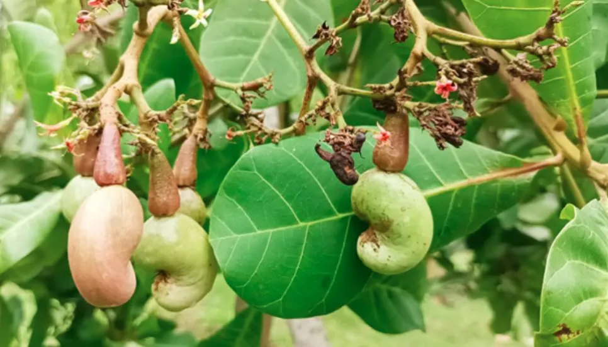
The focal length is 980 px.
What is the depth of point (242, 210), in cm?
34.3
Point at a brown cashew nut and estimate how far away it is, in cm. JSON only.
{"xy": [105, 245], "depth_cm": 27.8}
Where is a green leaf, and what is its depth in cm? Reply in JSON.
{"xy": [321, 227], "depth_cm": 34.8}
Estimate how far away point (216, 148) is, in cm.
42.4
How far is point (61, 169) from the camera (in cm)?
49.2
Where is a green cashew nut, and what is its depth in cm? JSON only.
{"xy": [392, 222], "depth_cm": 31.4}
